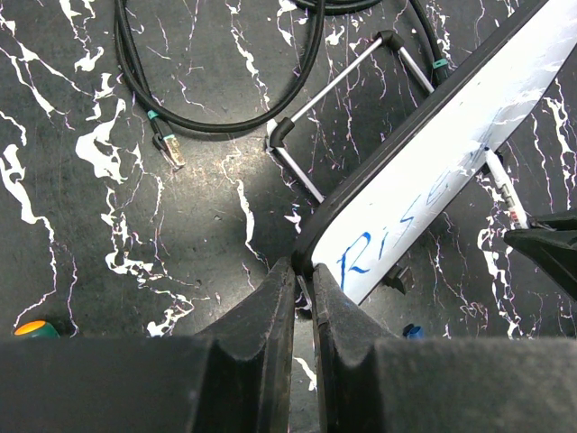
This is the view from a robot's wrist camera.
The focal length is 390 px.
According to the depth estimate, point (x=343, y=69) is 33.0 cm from the camera.
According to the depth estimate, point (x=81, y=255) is 27.2 cm from the camera.
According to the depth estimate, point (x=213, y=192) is 29.8 cm from the camera.
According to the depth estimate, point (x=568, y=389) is 2.9 cm from the camera.
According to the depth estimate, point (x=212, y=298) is 29.7 cm from the camera.
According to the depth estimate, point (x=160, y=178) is 28.7 cm from the camera.
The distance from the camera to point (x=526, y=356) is 3.1 cm.
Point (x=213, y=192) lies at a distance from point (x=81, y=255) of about 9.9 cm.
